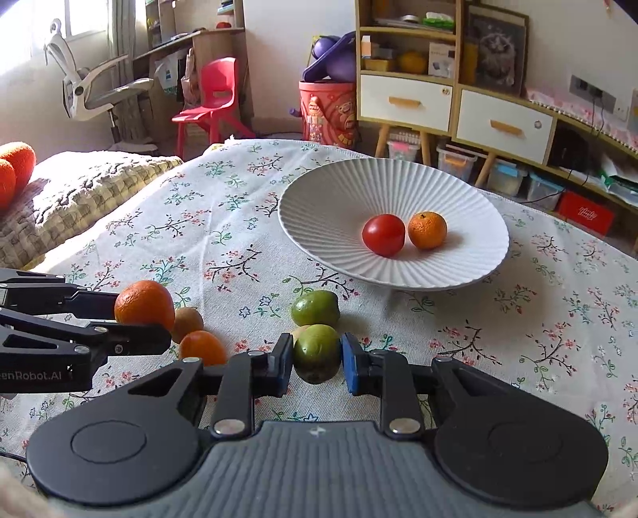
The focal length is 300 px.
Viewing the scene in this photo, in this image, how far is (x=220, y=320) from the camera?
0.689ft

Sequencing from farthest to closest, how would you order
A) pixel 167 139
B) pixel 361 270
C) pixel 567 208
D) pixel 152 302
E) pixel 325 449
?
pixel 167 139
pixel 567 208
pixel 361 270
pixel 152 302
pixel 325 449

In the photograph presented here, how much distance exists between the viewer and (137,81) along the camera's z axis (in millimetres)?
1175

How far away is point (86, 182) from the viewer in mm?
333

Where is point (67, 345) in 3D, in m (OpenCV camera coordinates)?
(-0.102, 0.031, 0.086)

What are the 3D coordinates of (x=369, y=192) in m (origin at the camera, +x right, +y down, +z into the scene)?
(0.055, -0.083, 0.303)

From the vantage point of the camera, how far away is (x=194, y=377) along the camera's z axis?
0.261 feet

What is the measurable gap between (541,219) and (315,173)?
11.95 inches

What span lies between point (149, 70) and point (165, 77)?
193mm

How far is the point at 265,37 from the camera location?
1.20 metres

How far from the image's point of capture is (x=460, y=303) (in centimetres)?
21.4

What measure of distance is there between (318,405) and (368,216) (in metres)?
0.19

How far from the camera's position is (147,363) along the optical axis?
17.9cm

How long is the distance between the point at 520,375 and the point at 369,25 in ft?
3.93

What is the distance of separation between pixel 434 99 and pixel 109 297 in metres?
1.09

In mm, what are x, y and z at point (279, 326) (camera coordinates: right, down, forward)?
(-26, 39, 205)

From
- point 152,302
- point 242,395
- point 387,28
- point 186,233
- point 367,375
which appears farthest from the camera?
point 387,28

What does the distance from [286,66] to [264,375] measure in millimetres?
1611

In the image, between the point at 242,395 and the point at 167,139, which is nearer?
the point at 242,395

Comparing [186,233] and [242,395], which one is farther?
[186,233]

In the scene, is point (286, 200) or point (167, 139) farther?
point (167, 139)

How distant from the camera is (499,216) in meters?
0.23

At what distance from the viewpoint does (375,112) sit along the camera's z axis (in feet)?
3.30
